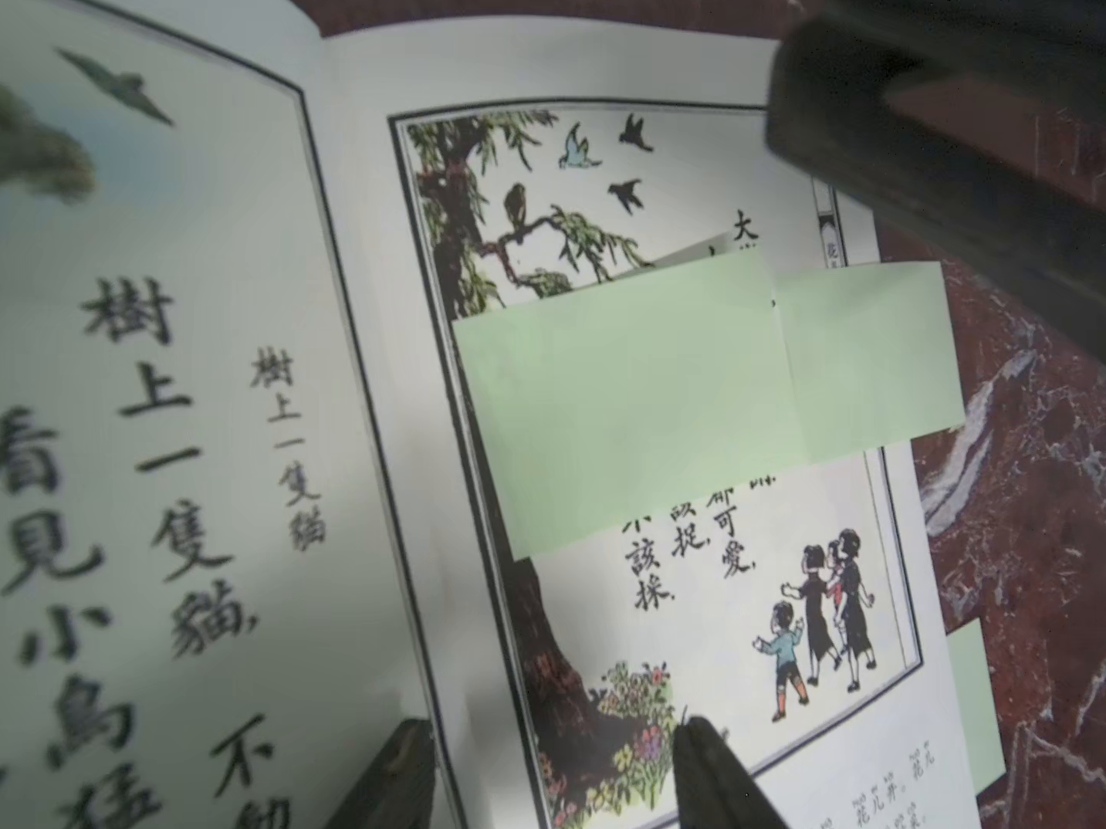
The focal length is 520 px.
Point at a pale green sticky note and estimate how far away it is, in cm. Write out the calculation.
Location: (967, 641)
Edges: (962, 625), (990, 783)
Apparent size = √((990 − 962)² + (783 − 625)²) = 160 px
Physical size ≈ 5.3 cm
Distance from the camera = focal length × physical size ÷ apparent size = 520 × 5.3 ÷ 160 = 17.2 cm
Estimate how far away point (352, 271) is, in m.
0.111
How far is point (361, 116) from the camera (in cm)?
11.5
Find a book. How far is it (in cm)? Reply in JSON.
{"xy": [170, 220], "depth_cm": 8.7}
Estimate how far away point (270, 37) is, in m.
0.105
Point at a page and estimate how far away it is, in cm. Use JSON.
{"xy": [25, 252], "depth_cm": 7.6}
